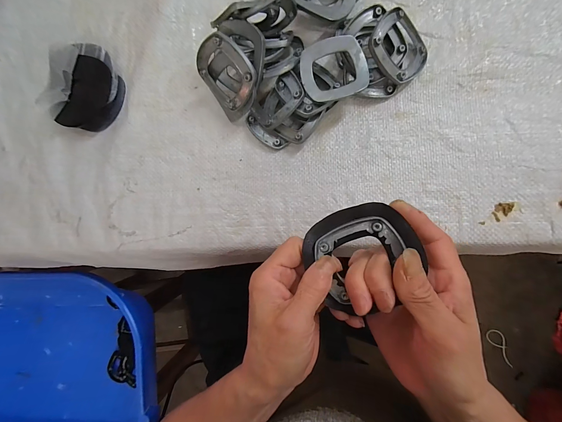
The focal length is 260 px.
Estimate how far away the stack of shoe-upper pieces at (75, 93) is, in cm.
30.1
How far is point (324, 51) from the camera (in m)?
0.241
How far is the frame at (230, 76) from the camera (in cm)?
25.8
